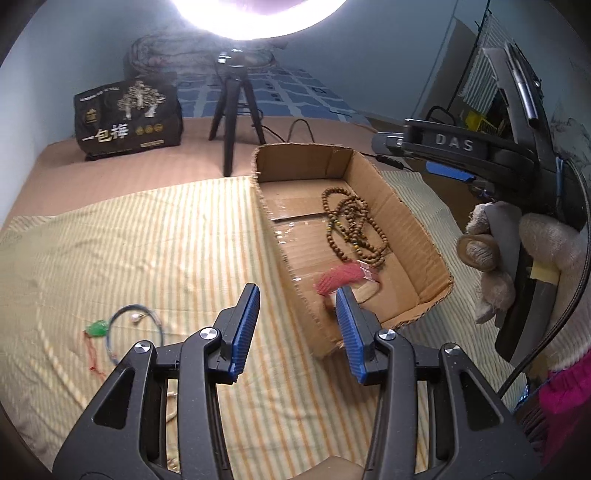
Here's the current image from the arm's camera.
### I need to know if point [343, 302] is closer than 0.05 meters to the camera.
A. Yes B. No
B

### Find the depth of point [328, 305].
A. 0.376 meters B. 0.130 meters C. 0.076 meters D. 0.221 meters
D

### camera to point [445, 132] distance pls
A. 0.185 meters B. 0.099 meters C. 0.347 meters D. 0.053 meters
B

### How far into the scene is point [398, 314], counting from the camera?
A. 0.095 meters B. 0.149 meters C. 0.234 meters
C

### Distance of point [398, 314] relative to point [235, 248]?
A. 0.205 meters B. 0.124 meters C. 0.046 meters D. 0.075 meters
A

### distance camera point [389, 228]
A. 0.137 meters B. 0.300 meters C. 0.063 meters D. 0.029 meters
B

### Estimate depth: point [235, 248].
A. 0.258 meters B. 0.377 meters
A

